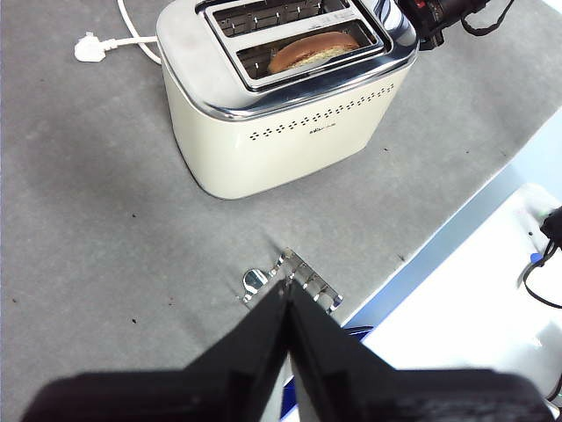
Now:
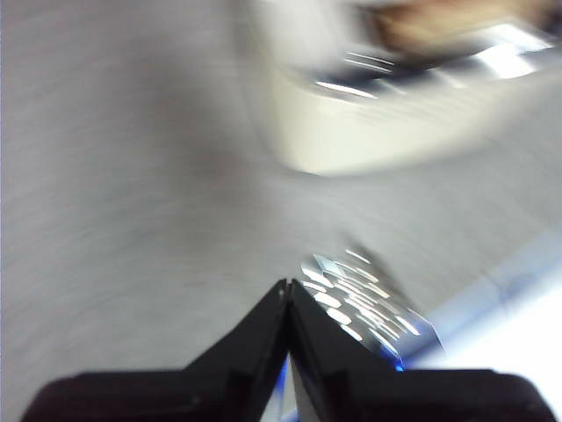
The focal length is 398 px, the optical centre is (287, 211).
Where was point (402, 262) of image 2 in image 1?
[325, 257]
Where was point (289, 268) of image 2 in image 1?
[225, 288]
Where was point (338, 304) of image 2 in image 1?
hidden
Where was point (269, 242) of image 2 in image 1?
[202, 269]
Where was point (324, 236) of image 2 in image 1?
[251, 251]
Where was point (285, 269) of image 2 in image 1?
[222, 289]
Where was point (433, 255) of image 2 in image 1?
[349, 245]
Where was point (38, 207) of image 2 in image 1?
out of view
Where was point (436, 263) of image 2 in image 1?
[354, 251]
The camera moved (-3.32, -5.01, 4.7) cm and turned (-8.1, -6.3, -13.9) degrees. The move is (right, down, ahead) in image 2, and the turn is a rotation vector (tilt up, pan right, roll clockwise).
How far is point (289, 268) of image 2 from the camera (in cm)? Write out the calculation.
Match in image 1: (225, 288)
Lens distortion: small
Corrected for the turn = (225, 288) rotated by (8.1, 6.3, 13.9) degrees = (260, 219)
Parallax in y = 219 - 268 = -49 px
Pixels from centre = 219 - 211 = 8 px
Depth = (focal length × move down - pixels from centre × move ahead) / parallax = (398 × (-5.01) - 8 × 4.7) / (-49) = (-1993.98 - 37.6) / (-49) = -2031.58 / (-49) = 41.5 cm
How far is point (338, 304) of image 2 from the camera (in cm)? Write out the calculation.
Match in image 1: hidden, so can't triangulate
Depth ≈ 41.2 cm
